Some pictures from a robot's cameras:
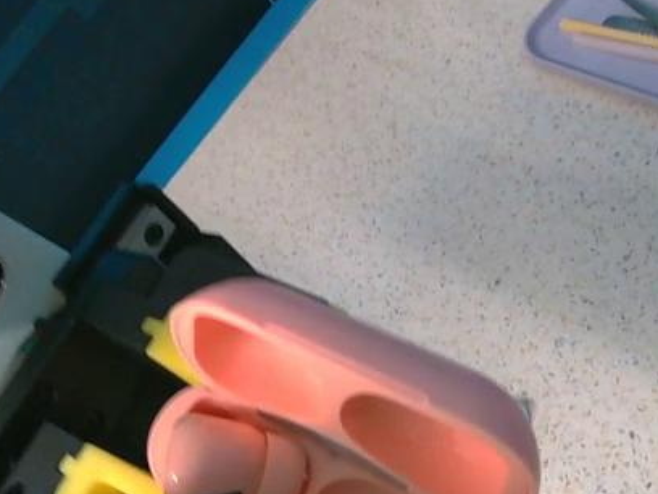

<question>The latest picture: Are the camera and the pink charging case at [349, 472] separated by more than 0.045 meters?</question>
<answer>Yes.</answer>
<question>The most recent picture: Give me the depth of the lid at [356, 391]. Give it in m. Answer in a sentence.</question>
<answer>The camera is 0.086 meters from the lid at [356, 391].</answer>
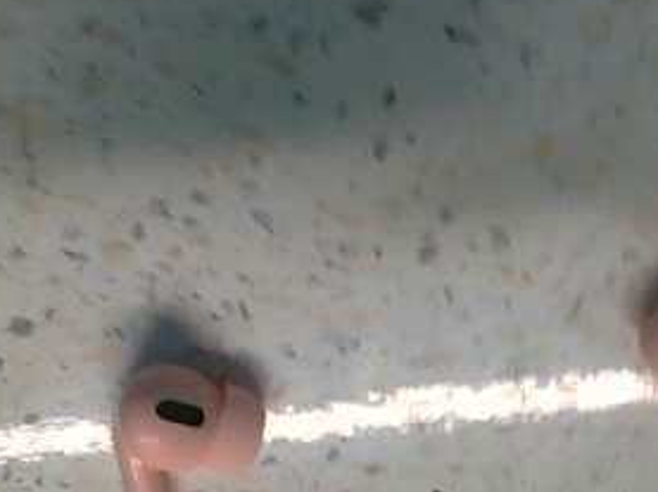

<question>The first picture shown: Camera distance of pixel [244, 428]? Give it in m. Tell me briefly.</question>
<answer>Maybe 0.096 meters.</answer>
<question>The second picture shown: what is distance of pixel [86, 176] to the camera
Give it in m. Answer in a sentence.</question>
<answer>The camera is 0.132 meters from pixel [86, 176].</answer>
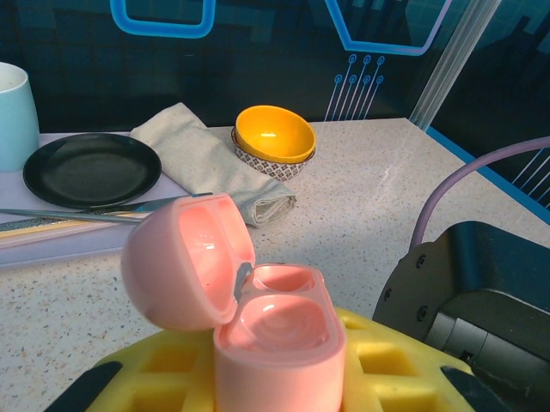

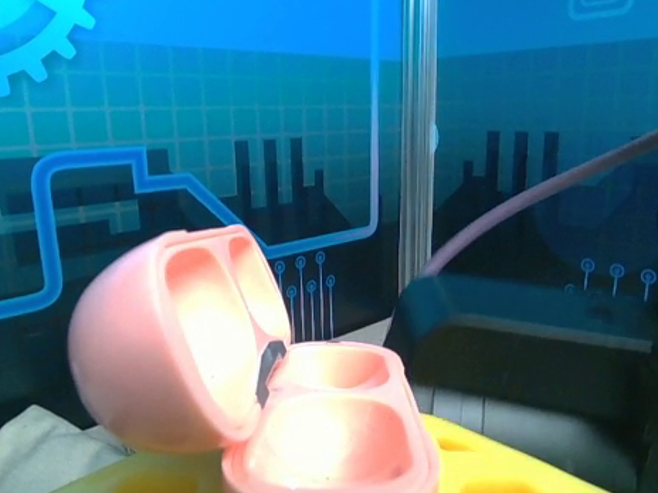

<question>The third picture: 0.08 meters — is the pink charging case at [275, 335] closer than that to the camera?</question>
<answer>Yes.</answer>
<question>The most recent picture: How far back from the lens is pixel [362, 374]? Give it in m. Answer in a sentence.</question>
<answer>I'd say 0.089 meters.</answer>
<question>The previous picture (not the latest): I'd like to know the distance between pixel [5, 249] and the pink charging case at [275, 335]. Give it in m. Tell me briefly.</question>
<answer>About 0.368 meters, straight-line.</answer>
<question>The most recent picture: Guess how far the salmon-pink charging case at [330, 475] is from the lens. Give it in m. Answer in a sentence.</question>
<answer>That's 0.060 meters.</answer>
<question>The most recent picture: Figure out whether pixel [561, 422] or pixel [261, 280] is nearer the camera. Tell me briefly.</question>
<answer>Pixel [261, 280].</answer>
